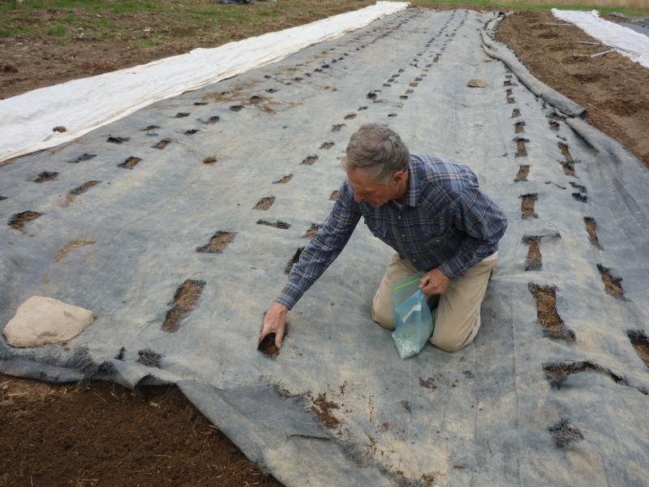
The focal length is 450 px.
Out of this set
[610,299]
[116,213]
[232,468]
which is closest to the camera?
[232,468]

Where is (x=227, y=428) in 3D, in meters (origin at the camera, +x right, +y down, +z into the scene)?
(-0.37, 0.71, 1.73)

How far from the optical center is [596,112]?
18.6 feet

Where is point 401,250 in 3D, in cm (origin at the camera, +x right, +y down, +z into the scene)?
(38, 3, 221)

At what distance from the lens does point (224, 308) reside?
2258 mm

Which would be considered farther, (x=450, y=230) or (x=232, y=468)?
(x=450, y=230)

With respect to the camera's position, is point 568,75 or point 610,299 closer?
point 610,299

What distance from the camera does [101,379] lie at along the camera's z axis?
193 centimetres

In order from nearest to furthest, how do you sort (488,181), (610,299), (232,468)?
1. (232,468)
2. (610,299)
3. (488,181)

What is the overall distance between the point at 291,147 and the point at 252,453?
318cm

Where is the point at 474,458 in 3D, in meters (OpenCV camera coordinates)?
(0.58, 0.82, 1.73)

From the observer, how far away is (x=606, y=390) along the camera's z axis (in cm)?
178

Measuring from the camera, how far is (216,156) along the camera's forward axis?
4.13 metres

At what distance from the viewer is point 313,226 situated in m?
2.99

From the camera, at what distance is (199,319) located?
220 centimetres

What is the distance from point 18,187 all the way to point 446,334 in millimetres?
3039

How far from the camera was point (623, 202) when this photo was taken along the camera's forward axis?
3357 mm

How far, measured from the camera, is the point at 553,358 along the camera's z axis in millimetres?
1979

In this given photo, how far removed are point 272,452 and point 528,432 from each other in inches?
38.4

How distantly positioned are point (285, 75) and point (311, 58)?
4.50 feet

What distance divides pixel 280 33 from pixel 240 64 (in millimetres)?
2910

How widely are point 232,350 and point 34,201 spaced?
6.51ft

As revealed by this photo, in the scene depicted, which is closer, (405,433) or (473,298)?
(405,433)
